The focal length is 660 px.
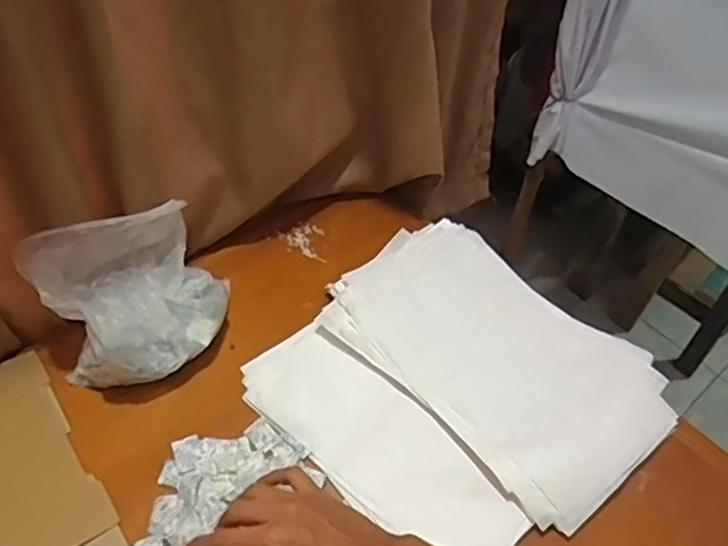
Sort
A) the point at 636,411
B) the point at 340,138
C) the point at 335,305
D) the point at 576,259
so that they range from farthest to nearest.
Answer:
the point at 576,259
the point at 340,138
the point at 335,305
the point at 636,411

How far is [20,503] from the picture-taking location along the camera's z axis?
27.81 inches

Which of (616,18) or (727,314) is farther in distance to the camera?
(727,314)

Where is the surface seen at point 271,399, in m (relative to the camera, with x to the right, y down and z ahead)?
(-0.114, 0.155, 0.819)

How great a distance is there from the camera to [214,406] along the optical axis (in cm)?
81.4

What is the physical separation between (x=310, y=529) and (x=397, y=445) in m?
0.332

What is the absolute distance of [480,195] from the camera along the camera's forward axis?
1.211 metres

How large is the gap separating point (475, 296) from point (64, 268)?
517mm

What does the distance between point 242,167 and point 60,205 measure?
0.758 ft

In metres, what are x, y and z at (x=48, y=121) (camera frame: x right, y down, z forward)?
(-0.313, -0.151, 0.664)

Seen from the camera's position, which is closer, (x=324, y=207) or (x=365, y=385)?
(x=365, y=385)

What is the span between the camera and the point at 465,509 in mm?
743

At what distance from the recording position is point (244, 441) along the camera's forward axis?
778 mm

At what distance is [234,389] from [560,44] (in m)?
0.744

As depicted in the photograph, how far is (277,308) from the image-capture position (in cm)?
90.6

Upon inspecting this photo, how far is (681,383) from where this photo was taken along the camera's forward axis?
181.3 centimetres

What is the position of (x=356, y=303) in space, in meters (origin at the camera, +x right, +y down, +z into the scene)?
(-0.010, 0.040, 0.883)

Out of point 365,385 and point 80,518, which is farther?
point 365,385

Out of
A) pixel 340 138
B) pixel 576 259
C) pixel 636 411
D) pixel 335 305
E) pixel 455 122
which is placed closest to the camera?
pixel 636 411

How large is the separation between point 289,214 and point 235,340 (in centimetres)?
27.3

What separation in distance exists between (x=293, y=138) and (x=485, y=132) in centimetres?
36.4

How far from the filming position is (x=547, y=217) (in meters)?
1.999

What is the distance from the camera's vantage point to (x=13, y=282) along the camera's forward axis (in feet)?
2.605
